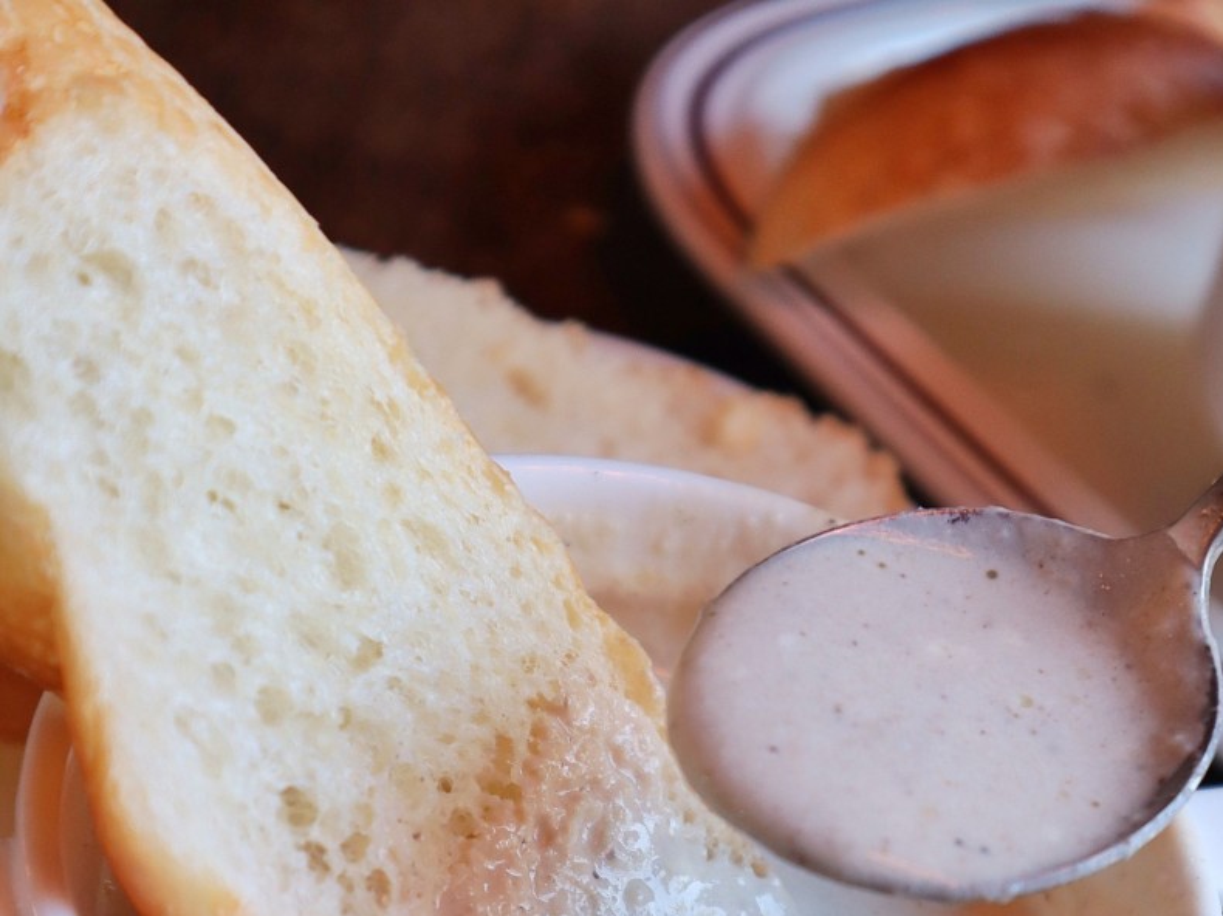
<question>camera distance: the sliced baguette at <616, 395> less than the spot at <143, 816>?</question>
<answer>No</answer>
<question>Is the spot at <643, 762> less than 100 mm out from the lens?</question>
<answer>No</answer>
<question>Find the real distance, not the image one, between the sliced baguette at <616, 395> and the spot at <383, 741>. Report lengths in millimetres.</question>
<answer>116 mm</answer>
